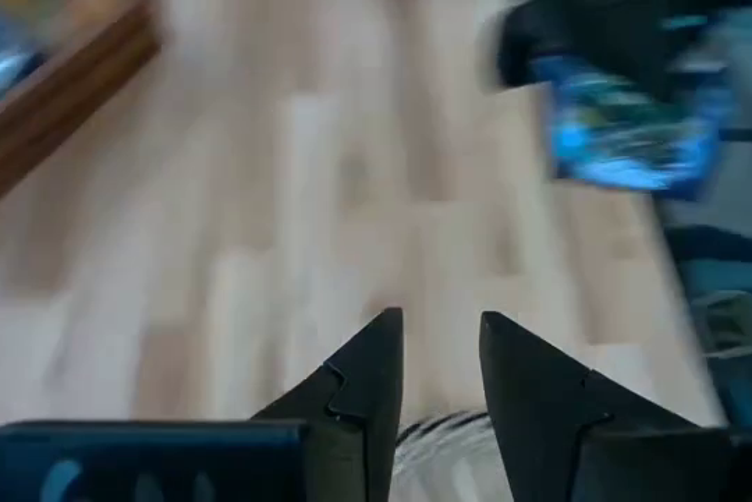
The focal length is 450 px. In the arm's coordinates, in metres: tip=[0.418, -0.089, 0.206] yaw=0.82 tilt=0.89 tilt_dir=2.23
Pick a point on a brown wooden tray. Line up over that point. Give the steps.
Brown wooden tray: at (18, 131)
Going straight down, the gripper lands at: (366, 443)
Error right in the picture ≈ -0.236 m
Error up in the picture ≈ 0.172 m
Picture right, in the arm's axes = (cos(yaw), sin(yaw)) = (cos(0.82), sin(0.82)) = (0.682, 0.731)
Picture up, in the arm's axes = (-sin(yaw), cos(yaw)) = (-0.731, 0.682)
Move = error right × picture right + error up × picture up = -0.236 × (0.682, 0.731) + 0.172 × (-0.731, 0.682) = (-0.287, -0.055) m
New position = tip + move = (0.418, -0.089) + (-0.287, -0.055) = (0.131, -0.144) m
Distance to move = √((-0.287)² + (-0.055)²) = 0.292 m
Lined up before the move (within 0.02 m)? 0.292 ≥ 0.02, so no
